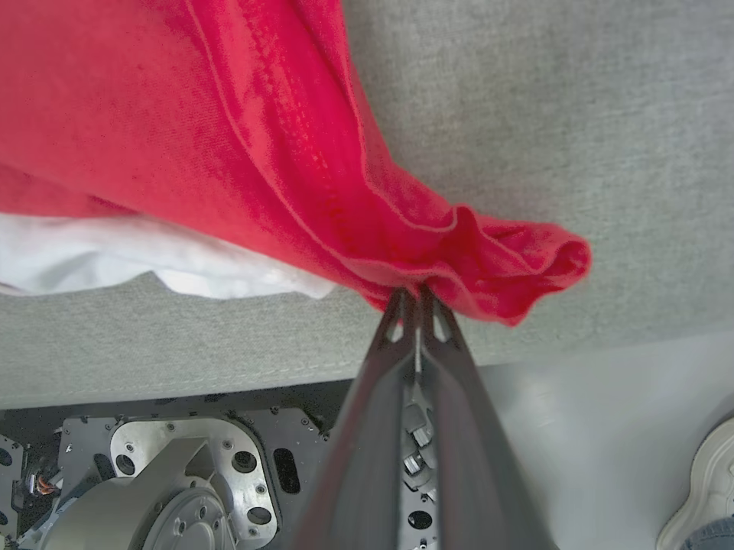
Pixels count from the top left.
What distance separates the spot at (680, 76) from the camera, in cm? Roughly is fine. roughly 9 cm
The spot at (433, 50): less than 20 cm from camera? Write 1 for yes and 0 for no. 1
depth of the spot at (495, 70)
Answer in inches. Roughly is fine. roughly 4 in
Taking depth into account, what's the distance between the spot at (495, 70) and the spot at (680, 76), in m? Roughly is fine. roughly 0.05 m
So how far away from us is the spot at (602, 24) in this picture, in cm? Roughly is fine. roughly 9 cm
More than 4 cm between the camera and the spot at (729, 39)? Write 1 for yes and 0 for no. 1
